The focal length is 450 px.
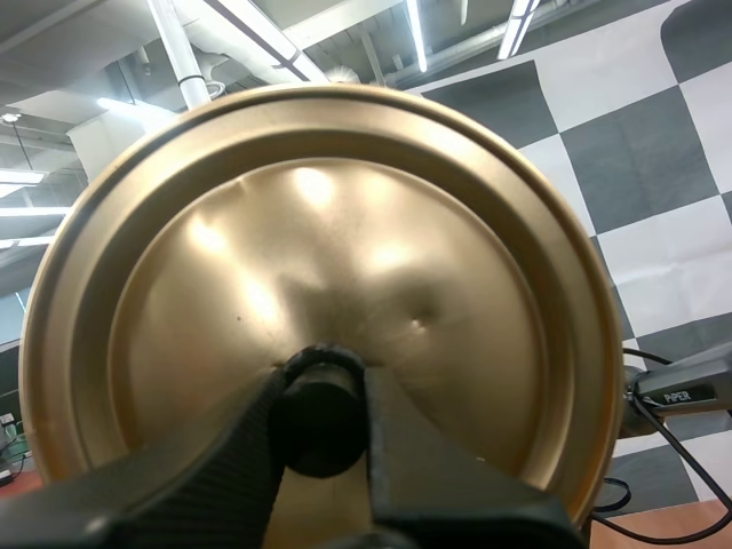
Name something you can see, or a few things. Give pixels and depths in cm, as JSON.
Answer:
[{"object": "lid", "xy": [321, 263], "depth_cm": 14.6}]

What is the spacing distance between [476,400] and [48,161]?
516.6cm

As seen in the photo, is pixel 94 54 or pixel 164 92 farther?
pixel 164 92

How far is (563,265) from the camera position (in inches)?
5.56

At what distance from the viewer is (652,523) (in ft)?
1.951

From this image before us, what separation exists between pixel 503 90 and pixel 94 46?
291.5 centimetres

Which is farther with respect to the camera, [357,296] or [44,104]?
[44,104]

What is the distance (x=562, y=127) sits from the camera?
2.072ft

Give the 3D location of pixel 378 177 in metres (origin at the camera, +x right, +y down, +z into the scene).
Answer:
(0.001, -0.032, 0.148)

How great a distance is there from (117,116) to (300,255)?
4.830 m

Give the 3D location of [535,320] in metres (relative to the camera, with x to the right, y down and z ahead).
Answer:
(0.054, 0.016, 0.147)

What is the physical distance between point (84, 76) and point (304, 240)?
356.0 cm

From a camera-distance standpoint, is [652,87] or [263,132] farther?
[652,87]

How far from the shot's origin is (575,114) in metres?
0.625

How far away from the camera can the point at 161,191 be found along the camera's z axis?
143 mm

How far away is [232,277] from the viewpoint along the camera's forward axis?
0.481 ft

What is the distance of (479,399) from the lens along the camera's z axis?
147 millimetres

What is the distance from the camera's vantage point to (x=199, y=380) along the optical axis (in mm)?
146
